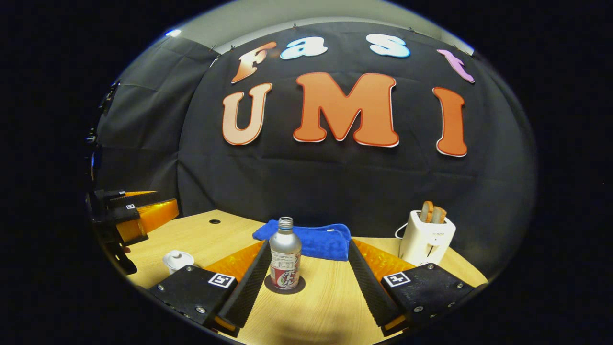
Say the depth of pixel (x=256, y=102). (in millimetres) approximately 582 millimetres
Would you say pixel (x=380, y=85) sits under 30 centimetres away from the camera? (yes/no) no
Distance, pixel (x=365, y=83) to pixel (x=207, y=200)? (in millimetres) approximately 995 millimetres
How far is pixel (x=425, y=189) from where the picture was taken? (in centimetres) approximately 42.1 centimetres
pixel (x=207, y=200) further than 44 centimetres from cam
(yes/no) yes
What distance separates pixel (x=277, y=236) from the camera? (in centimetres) approximately 25.4 centimetres
